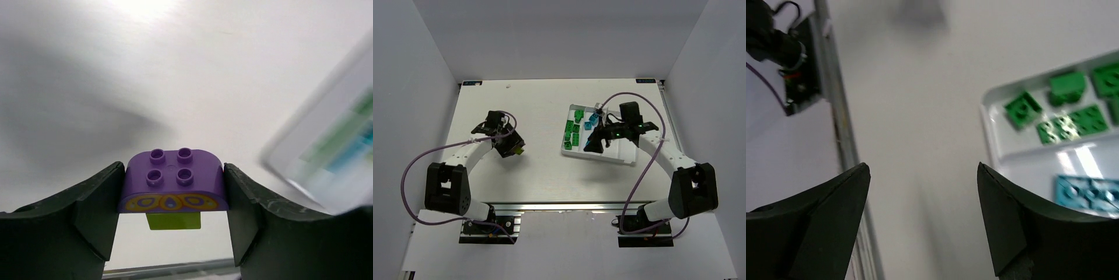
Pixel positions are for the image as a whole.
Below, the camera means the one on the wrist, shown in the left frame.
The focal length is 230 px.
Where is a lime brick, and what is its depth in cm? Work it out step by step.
Pixel: (173, 220)
Endpoints: (148, 222), (200, 220)
Size in the image = √((200 − 148)² + (222 − 220)²) = 52 px
Actual size ≈ 3.2 cm
Depth = focal length × actual size ÷ size in the image = 230 × 3.2 ÷ 52 = 14.2 cm
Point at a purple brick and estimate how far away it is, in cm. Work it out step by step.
Pixel: (173, 178)
Endpoints: (124, 181), (222, 179)
Size in the image = √((222 − 124)² + (181 − 179)²) = 98 px
Actual size ≈ 5.4 cm
Depth = focal length × actual size ÷ size in the image = 230 × 5.4 ÷ 98 = 12.7 cm
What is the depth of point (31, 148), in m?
0.172
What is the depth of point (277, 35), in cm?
21.1
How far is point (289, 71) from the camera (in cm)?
24.3
